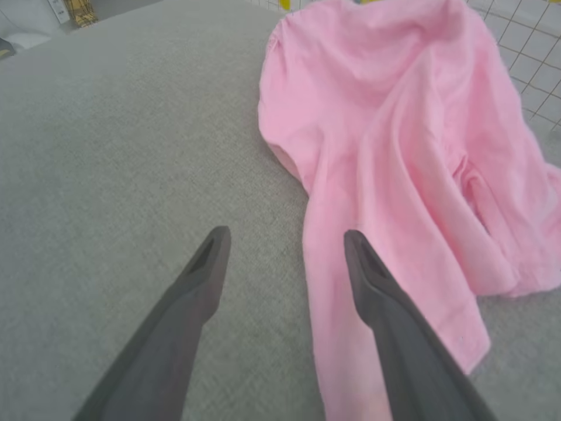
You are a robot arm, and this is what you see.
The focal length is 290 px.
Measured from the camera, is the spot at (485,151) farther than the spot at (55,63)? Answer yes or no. no
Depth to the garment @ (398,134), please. 15.1 cm
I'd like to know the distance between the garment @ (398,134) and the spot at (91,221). 19.3 cm
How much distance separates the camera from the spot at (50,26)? 104.8 cm
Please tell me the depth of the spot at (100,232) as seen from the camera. 17.9 cm
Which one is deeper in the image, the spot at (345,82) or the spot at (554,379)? the spot at (345,82)
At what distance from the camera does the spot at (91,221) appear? 18.4 cm
